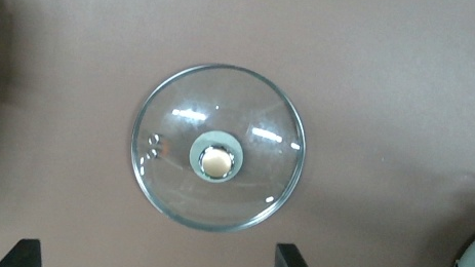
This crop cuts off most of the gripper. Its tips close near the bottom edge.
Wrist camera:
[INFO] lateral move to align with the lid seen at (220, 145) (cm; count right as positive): 5.7
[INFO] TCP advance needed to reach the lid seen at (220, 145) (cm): 35.4
